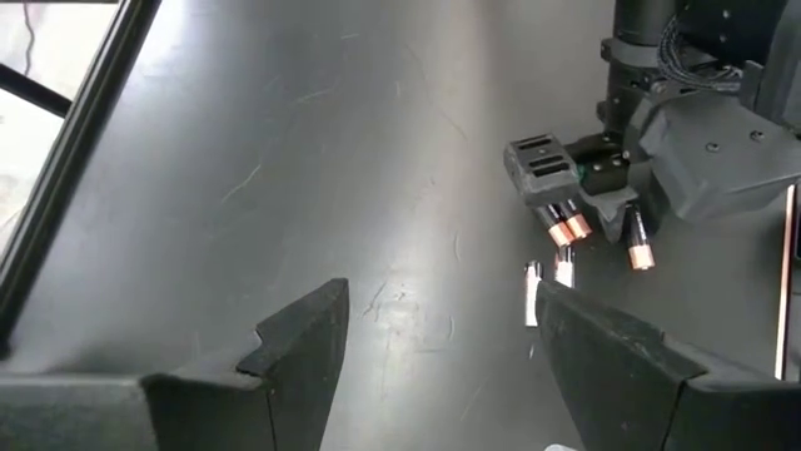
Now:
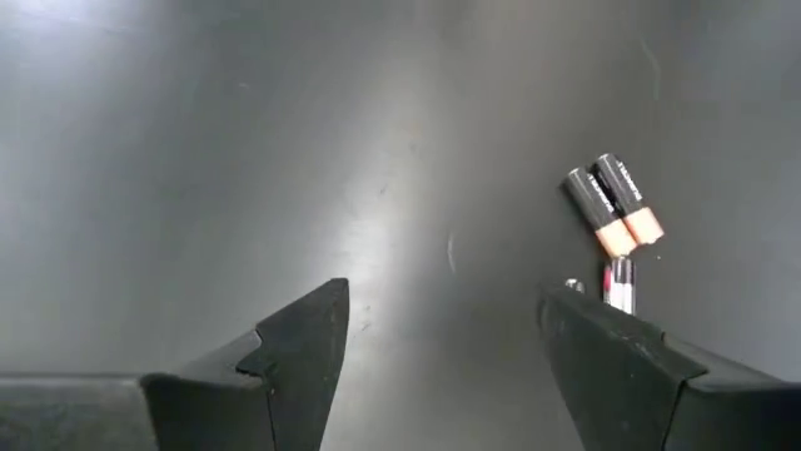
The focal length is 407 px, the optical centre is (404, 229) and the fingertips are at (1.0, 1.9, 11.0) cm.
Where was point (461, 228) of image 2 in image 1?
[463, 230]
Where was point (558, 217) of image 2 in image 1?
[526, 222]
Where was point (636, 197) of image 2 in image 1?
[572, 208]
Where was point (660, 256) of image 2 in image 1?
[593, 247]
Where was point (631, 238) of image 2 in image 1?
[570, 234]
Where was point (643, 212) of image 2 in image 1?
[577, 217]
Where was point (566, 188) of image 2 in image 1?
[531, 203]
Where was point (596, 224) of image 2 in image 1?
[548, 226]
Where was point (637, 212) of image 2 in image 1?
[574, 217]
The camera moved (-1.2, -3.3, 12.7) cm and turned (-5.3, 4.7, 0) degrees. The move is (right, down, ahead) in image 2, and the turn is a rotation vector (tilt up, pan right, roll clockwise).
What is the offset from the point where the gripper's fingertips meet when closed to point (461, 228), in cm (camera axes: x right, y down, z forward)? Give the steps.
Same point in image 1: (463, 230)
Lens distortion: small
With the camera's turn undone = (463, 230) rotated by (5.3, -4.7, 0) degrees = (429, 192)
Shift in y = 192 - 228 = -36 px
Pixels from centre = 192 - 229 = -37 px
Depth = (focal length * move down - pixels from centre * move ahead) / shift = (407 * (-3.3) - (-37) * 12.7) / (-36) = (-1343.1 - (-469.9)) / (-36) = -873.2 / (-36) = 24.3 cm
Right of the camera = (x - centre x) * depth / focal length = (461 - 404) * 24.3 / 407 = 3.4 cm
Down from the camera = (y - centre y) * depth / focal length = (228 - 229) * 24.3 / 407 = -0.1 cm
From the fingertips = (right, down, depth) - fingertips = (3.4, -0.1, 24.3) - (1.0, 1.9, 11.0) = (2.4, -2.0, 13.3) cm
Between the fingers? no
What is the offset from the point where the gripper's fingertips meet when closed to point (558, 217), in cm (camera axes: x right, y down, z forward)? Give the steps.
Same point in image 1: (526, 222)
Lens distortion: small
With the camera's turn undone = (526, 222) rotated by (5.3, -4.7, 0) degrees = (491, 185)
Shift in x = 491 - 558 = -67 px
Pixels from centre = 491 - 404 = 87 px
Depth = (focal length * move right - pixels from centre * move ahead) / shift = (407 * (-1.2) - 87 * 12.7) / (-67) = (-488.4 - 1104.9) / (-67) = -1593.3 / (-67) = 23.8 cm
Right of the camera = (x - centre x) * depth / focal length = (558 - 404) * 23.8 / 407 = 9.0 cm
Down from the camera = (y - centre y) * depth / focal length = (217 - 229) * 23.8 / 407 = -0.7 cm
From the fingertips = (right, down, depth) - fingertips = (9.0, -0.7, 23.8) - (1.0, 1.9, 11.0) = (8.0, -2.6, 12.8) cm
Between the fingers? no
